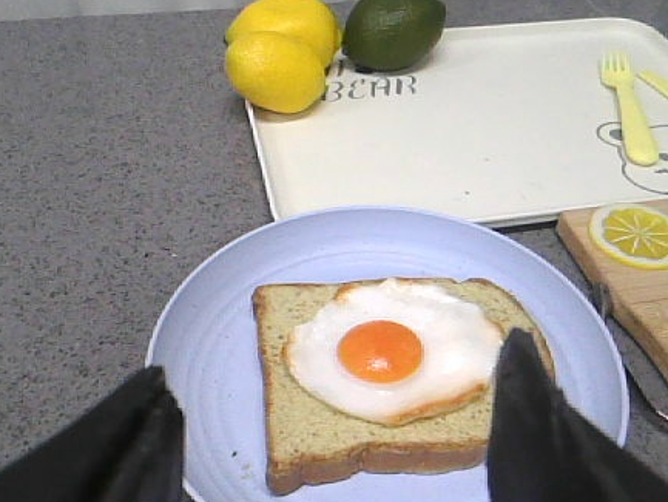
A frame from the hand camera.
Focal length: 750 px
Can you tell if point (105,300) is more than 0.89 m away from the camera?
no

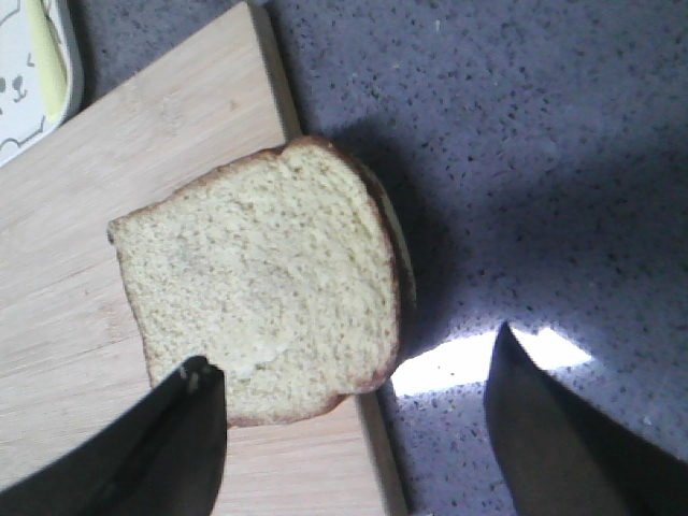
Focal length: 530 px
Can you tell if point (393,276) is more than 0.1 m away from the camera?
yes

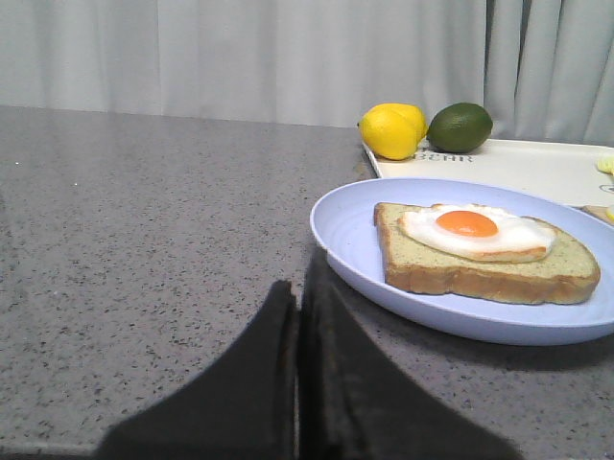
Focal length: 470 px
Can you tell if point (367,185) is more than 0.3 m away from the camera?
yes

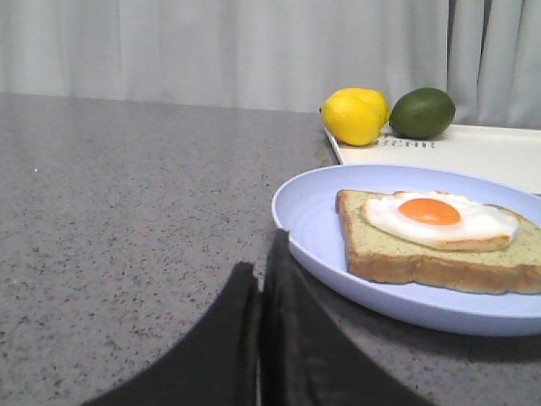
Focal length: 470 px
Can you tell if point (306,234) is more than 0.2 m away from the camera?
yes

